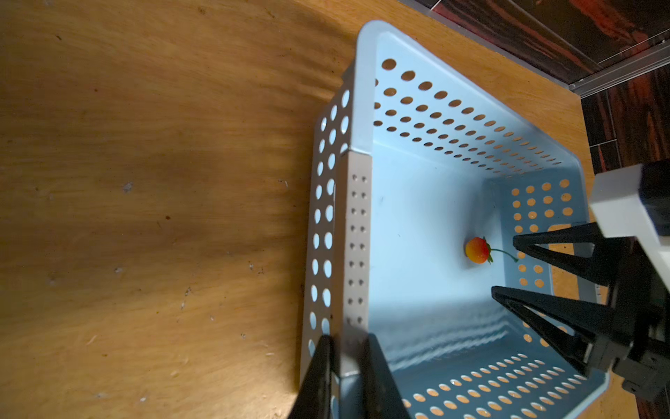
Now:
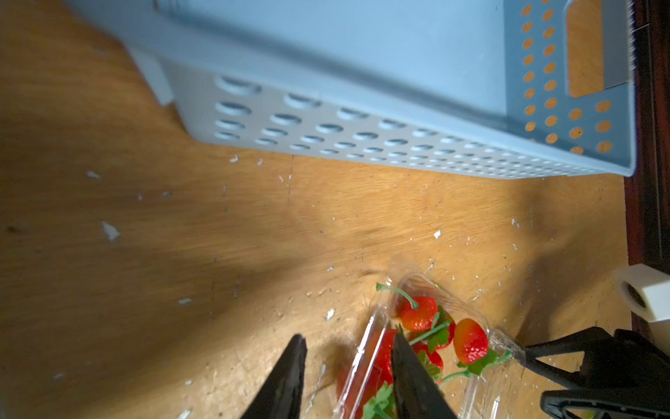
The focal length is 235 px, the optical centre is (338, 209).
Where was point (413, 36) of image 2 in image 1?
[427, 242]
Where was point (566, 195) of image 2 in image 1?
hidden
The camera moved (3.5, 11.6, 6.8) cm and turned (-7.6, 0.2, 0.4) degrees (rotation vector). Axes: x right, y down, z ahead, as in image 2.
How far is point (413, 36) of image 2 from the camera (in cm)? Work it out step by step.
Match in image 1: (427, 242)
Lens distortion: small, but non-square pixels can throw off triangulation
Estimated depth ≈ 16.9 cm
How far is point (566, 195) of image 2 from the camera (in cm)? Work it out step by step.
Match in image 1: hidden, so can't triangulate
Estimated depth ≈ 32.4 cm
